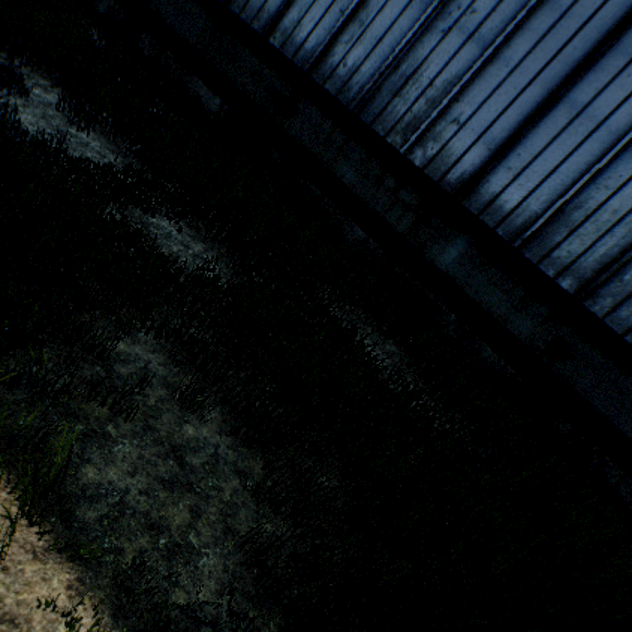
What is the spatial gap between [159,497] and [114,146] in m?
6.23

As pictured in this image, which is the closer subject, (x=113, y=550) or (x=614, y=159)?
(x=113, y=550)

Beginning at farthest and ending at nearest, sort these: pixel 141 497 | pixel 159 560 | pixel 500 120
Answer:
pixel 500 120 > pixel 141 497 > pixel 159 560

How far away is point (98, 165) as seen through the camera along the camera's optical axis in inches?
251

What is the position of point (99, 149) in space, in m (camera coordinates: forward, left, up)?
(7.09, 3.22, 2.40)

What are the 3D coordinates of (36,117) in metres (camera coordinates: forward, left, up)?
(6.58, 3.87, 2.68)

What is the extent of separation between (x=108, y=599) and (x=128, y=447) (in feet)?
3.66

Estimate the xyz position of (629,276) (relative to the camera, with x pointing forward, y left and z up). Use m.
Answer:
(9.08, -5.29, 0.57)

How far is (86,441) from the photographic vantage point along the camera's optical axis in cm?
309

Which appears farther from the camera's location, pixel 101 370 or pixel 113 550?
pixel 101 370

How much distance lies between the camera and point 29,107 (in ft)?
21.9

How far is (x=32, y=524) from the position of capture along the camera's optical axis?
2.38 metres

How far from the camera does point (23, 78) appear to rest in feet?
23.1

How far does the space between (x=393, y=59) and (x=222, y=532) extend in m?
10.1

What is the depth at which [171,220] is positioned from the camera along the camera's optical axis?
6.50 meters

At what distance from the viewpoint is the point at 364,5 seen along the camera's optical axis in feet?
36.1

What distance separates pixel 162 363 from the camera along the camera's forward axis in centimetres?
425

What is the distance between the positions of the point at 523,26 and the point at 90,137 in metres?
8.00

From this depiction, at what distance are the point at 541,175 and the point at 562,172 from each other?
1.07 ft

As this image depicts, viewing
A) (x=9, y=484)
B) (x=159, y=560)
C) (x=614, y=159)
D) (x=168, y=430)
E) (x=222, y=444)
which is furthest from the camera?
(x=614, y=159)

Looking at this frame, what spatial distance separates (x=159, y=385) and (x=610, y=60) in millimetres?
9700

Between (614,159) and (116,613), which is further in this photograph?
(614,159)

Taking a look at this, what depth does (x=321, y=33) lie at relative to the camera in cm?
1125
